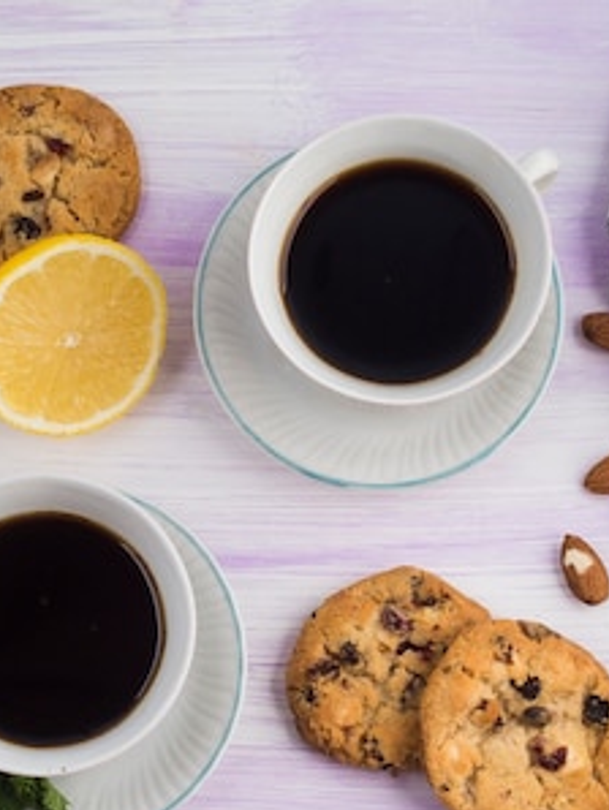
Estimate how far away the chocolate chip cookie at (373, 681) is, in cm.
80.5
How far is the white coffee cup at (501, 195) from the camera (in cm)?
77.0
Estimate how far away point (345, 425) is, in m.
0.798
